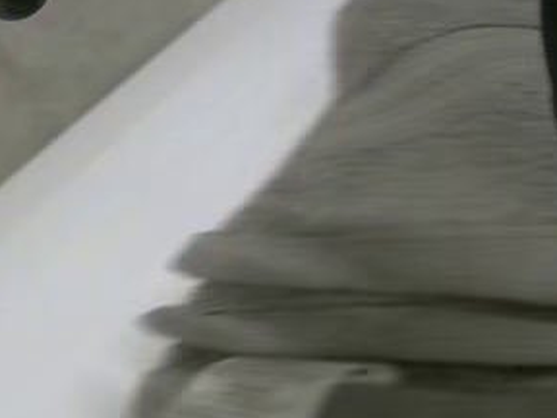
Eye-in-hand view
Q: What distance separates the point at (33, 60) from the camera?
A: Maybe 0.691 metres.
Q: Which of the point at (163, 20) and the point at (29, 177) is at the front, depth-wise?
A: Closer: the point at (29, 177)
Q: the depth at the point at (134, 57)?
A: Roughly 0.744 metres from the viewpoint.
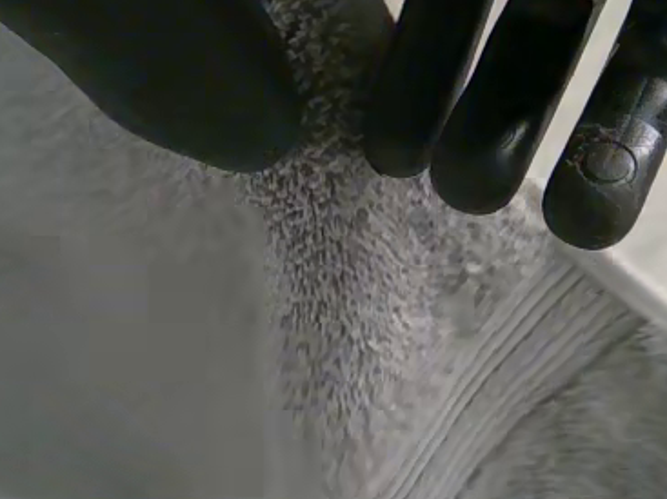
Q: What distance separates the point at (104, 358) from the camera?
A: Maybe 0.579 metres.
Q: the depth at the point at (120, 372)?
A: Roughly 0.577 metres from the viewpoint.
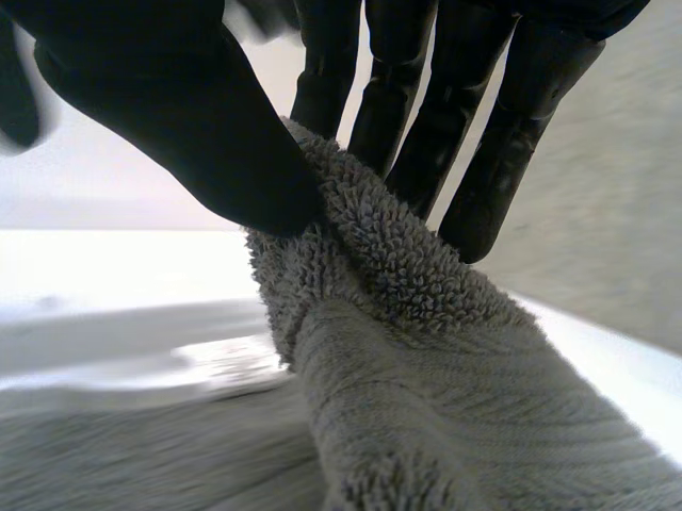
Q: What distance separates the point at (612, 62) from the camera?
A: Maybe 0.537 metres.
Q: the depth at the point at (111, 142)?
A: Roughly 0.554 metres from the viewpoint.
